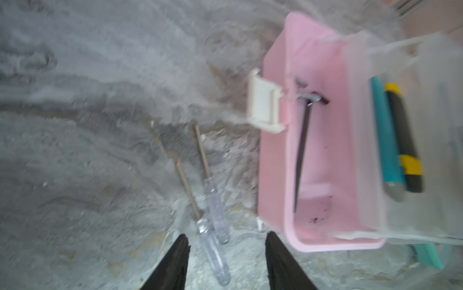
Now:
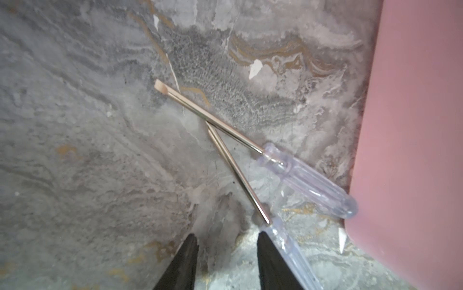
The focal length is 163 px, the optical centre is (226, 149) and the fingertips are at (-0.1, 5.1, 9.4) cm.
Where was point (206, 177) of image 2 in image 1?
[180, 195]
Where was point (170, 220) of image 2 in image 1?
[161, 220]
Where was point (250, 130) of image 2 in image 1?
[201, 168]
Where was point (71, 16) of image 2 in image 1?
[112, 126]
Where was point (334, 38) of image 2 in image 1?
[240, 120]
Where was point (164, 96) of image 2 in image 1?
[157, 156]
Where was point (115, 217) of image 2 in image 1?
[132, 221]
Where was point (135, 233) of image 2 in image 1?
[143, 229]
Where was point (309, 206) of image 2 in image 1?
[238, 206]
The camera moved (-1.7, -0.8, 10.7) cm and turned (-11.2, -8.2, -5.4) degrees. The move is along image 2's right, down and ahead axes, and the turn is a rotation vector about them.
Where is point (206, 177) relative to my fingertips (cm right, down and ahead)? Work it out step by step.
Match in image 1: (180, 195)
Lens distortion: small, but non-square pixels can throw off triangulation
Depth ≈ 9.9 cm
Right of the camera = (x - centre x) × depth / focal length = (206 - 226) × 9.9 / 163 = -1.2 cm
Down from the camera = (y - centre y) × depth / focal length = (177 - 149) × 9.9 / 163 = 1.7 cm
From the fingertips = (right, down, depth) - fingertips = (-1.2, 1.7, 9.9) - (-0.1, 5.1, 9.4) = (-1.1, -3.4, 0.5) cm
Between the fingers? no
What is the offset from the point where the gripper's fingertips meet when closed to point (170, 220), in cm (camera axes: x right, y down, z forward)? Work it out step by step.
Match in image 1: (161, 220)
Lens distortion: small, but non-square pixels can throw off triangulation
Depth ≈ 9.6 cm
Right of the camera ≈ -3.3 cm
Down from the camera ≈ 3.9 cm
From the fingertips = (right, down, depth) - fingertips = (-3.3, 3.9, 9.6) - (-0.1, 5.1, 9.4) = (-3.2, -1.2, 0.2) cm
Between the fingers? maybe
